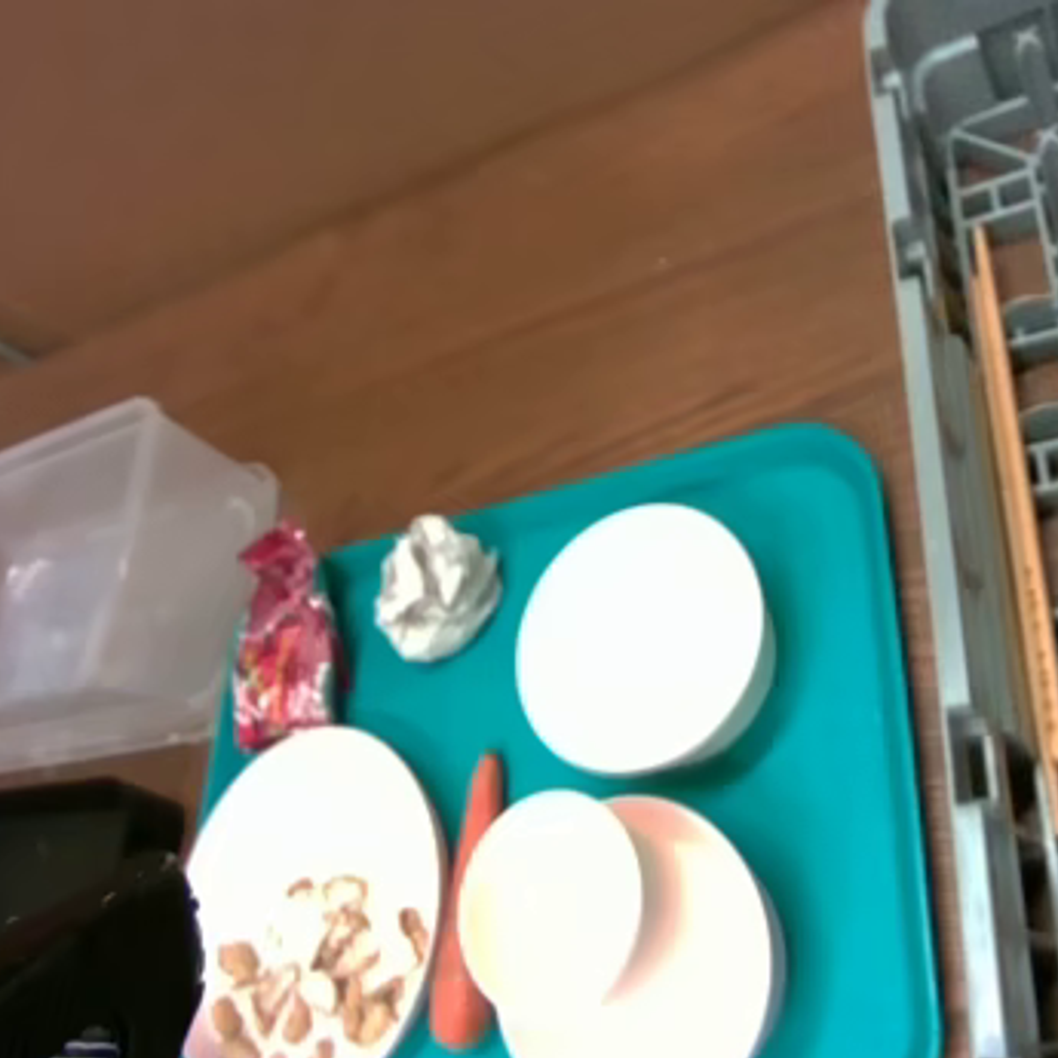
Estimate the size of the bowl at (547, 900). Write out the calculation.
Real size ~ 7.6 cm
Opposite edges: (550, 792), (550, 1019)
Size in the image = 1019 - 792 = 227 px
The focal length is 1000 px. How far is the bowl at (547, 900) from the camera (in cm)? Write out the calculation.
Depth = focal length * real size / size in the image = 1000 * 7.6 / 227 = 33.5 cm
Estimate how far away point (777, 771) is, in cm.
42.3
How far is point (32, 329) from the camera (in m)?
0.931
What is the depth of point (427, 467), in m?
0.609
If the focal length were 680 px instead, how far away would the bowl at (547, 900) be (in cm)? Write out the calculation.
Depth = focal length * real size / size in the image = 680 * 7.6 / 227 = 22.8 cm
